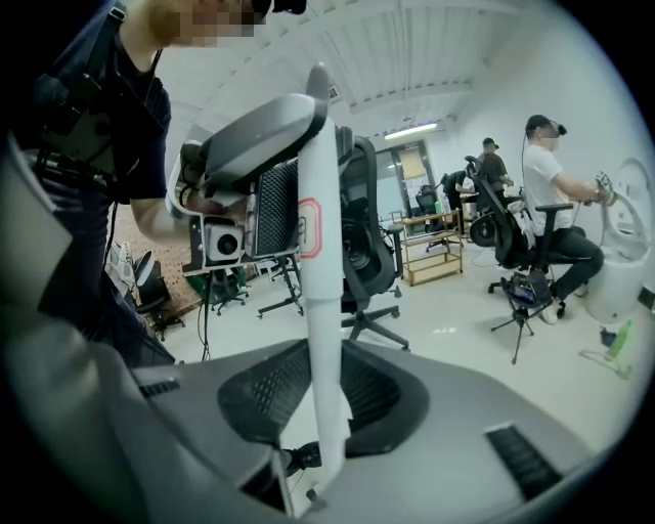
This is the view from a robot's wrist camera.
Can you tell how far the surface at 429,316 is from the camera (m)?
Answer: About 1.00 m from the camera.
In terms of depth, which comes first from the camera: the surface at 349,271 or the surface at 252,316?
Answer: The surface at 349,271 is the nearer one.
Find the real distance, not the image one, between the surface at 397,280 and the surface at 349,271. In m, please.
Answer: 1.35 m or so.
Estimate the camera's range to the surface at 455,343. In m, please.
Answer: Around 0.70 m.
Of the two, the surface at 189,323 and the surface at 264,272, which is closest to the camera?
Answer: That would be the surface at 189,323.
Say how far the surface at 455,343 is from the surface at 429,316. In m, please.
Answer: Best guess: 0.31 m.
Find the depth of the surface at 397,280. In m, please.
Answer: It's roughly 1.73 m from the lens.
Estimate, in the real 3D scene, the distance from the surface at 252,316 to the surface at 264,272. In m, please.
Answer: My estimate is 2.62 m.
